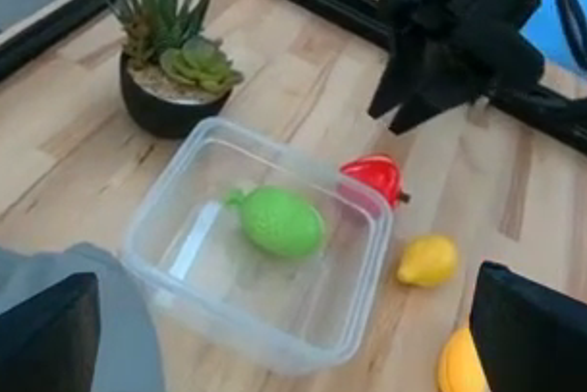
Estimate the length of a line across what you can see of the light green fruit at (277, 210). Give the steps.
Actual size ≈ 5.2 cm
Opposite edges: (265, 249), (285, 189)
Size in pixels = √((285 − 265)² + (249 − 189)²) = 63 px
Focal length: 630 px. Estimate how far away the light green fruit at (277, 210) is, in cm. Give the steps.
Distance = focal length × actual size / size in pixels = 630 × 5.2 / 63 = 52.0 cm
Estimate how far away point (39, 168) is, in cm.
50.9
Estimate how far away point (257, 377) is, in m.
0.440
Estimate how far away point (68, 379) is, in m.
0.091
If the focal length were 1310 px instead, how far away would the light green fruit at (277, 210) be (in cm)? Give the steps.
Distance = focal length × actual size / size in pixels = 1310 × 5.2 / 63 = 108.1 cm
